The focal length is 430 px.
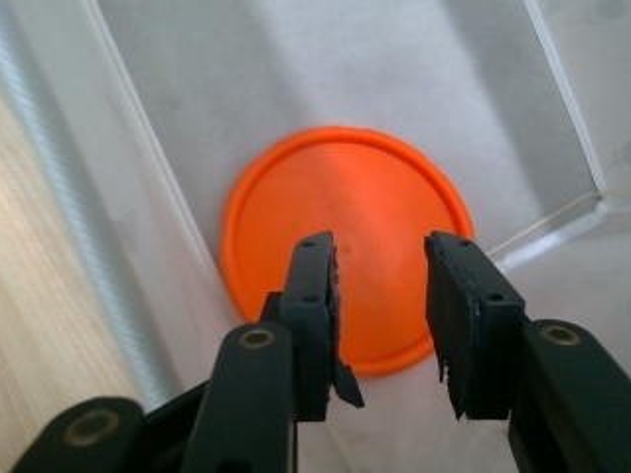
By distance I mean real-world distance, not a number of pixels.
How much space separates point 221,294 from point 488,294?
0.687 ft

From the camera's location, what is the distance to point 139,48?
0.260 meters

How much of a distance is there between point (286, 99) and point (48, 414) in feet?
0.758

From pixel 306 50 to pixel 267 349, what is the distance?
244mm

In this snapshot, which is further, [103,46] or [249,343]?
[103,46]

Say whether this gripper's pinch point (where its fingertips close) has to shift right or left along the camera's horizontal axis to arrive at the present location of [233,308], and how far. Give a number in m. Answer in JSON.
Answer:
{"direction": "left", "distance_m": 0.066}

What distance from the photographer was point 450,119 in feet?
0.929

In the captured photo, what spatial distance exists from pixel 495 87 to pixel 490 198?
0.250 feet

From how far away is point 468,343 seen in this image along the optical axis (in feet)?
0.243

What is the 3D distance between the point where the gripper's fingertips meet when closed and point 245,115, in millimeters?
186

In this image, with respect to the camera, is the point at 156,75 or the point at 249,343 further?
the point at 156,75

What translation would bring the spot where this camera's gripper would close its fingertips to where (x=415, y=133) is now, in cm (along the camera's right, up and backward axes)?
(4.9, 7.5, -16.9)

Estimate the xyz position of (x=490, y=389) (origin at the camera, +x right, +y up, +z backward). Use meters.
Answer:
(0.031, -0.027, -0.075)

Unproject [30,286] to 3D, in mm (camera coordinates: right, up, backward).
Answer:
(-160, -28, -253)

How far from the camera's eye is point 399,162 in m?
0.271

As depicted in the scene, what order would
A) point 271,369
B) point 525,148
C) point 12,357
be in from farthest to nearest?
point 525,148
point 12,357
point 271,369

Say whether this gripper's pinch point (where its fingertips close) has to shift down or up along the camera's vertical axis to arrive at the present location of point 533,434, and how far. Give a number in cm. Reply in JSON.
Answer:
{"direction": "down", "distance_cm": 2.5}

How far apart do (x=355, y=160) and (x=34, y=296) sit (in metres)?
0.202

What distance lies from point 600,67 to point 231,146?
0.794ft

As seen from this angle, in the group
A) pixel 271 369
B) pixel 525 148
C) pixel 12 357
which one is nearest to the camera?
pixel 271 369

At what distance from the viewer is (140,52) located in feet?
0.854

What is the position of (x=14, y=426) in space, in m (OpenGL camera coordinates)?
(-0.168, -0.107, -0.252)

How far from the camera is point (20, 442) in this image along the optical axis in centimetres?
25.3

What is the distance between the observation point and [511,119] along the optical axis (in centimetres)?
28.8

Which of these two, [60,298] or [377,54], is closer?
[60,298]

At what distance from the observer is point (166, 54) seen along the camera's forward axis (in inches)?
10.31

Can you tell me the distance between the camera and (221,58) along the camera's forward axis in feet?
0.871
